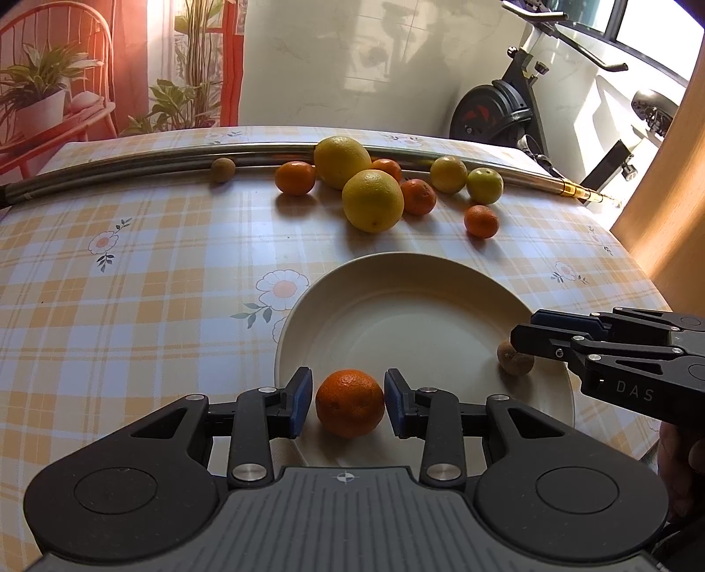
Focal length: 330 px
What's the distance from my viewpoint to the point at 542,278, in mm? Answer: about 283 millimeters
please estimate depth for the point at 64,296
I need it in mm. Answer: about 179 millimeters
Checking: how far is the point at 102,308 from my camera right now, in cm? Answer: about 18 centimeters
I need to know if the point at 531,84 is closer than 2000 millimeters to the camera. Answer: yes
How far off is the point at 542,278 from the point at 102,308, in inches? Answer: about 15 inches
